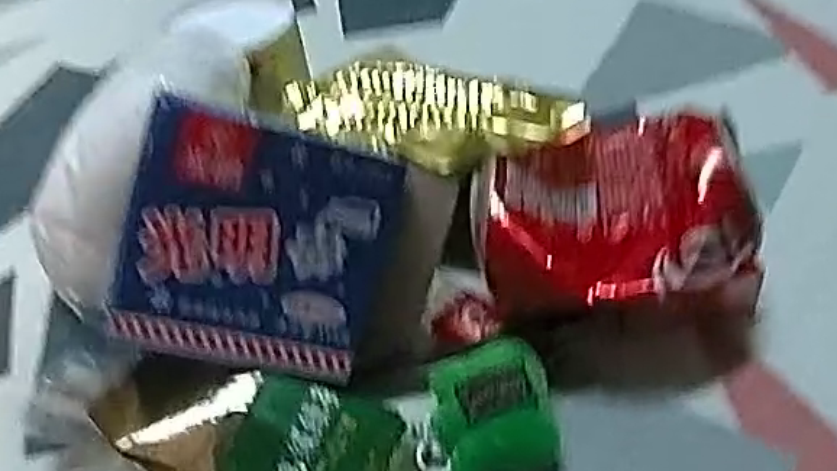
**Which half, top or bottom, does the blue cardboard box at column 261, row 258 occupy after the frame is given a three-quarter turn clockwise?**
bottom

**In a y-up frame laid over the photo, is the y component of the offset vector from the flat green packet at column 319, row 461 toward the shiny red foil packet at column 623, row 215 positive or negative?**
positive

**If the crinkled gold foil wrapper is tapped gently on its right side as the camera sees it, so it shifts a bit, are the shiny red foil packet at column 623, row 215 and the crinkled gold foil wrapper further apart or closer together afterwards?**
further apart

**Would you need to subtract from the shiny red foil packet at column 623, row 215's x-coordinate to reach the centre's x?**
yes

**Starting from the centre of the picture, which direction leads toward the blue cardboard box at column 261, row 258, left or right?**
left

